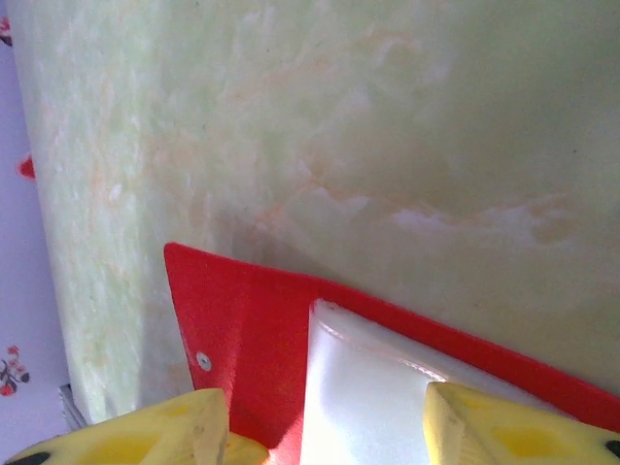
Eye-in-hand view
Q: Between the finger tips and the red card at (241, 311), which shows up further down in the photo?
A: The finger tips.
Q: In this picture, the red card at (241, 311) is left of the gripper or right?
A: Left.
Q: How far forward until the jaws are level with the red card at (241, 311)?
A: Around 6.0 cm.
